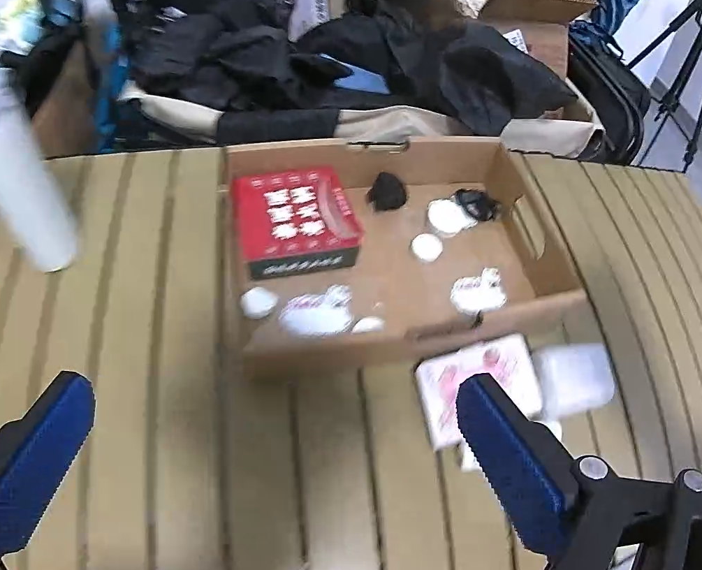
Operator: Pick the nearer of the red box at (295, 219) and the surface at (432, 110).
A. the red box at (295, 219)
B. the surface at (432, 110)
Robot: A. the red box at (295, 219)
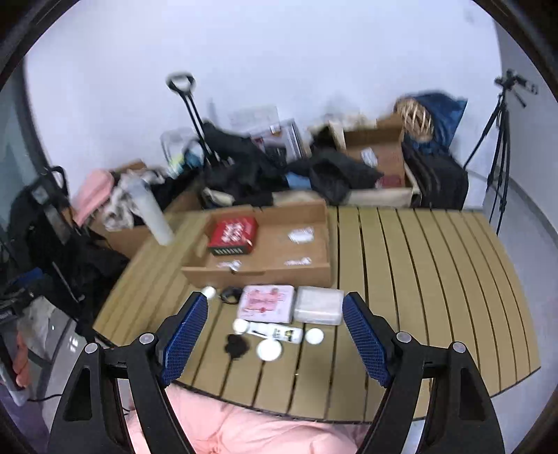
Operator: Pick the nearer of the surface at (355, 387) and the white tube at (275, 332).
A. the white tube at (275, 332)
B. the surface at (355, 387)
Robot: B. the surface at (355, 387)
